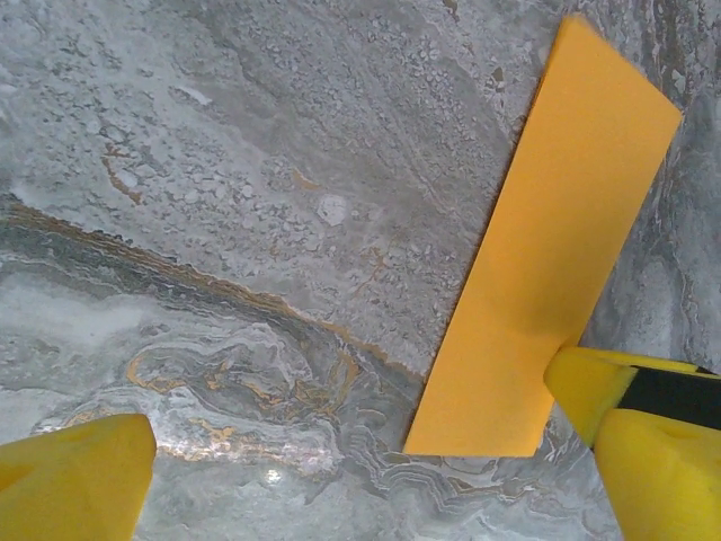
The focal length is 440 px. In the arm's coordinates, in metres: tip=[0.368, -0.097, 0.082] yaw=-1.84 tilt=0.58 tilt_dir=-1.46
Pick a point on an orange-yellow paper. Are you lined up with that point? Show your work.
Orange-yellow paper: at (599, 130)
Where the gripper would land: (270, 334)
Error right in the picture ~ 0.160 m
Error up in the picture ~ 0.070 m
Picture right, in the arm's axes = (cos(yaw), sin(yaw)) = (cos(-1.84), sin(-1.84)) = (-0.266, -0.964)
Picture up, in the arm's axes = (-sin(yaw), cos(yaw)) = (0.964, -0.266)
Move = error right * picture right + error up * picture up = 0.160 * (-0.266, -0.964) + 0.070 * (0.964, -0.266) = (0.025, -0.173) m
Target = tip + move = (0.368, -0.097) + (0.025, -0.173) = (0.393, -0.270) m
Distance to move = sqrt(0.025**2 + (-0.173)**2) = 0.175 m
Lined up (within 0.02 m)? 0.175 >= 0.02, so no
